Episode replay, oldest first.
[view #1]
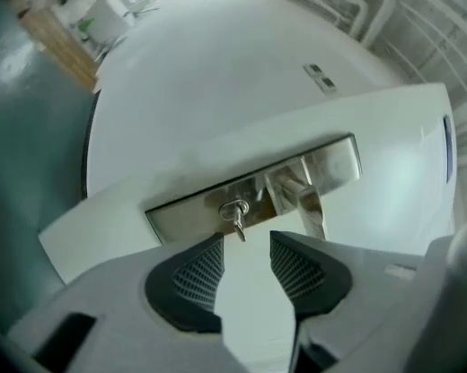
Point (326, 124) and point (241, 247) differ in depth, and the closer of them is point (326, 124).
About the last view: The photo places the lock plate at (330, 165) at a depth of 0.14 m.
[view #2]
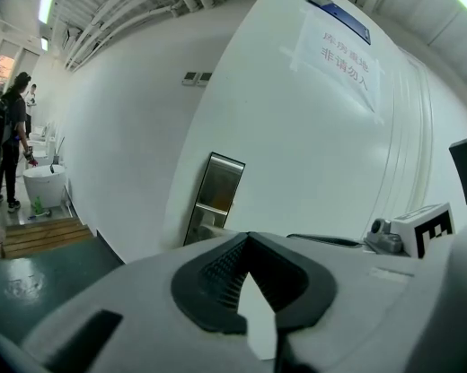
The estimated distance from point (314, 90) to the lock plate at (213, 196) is 0.32 m.
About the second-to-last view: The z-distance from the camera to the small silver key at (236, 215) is 0.15 m.
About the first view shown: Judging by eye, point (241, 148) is 0.14 m from the camera.
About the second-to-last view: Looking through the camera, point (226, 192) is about 0.14 m away.
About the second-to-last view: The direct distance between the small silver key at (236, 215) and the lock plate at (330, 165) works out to 0.12 m.
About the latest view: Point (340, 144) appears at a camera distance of 0.26 m.
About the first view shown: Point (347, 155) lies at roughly 0.13 m from the camera.
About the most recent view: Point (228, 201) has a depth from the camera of 0.26 m.
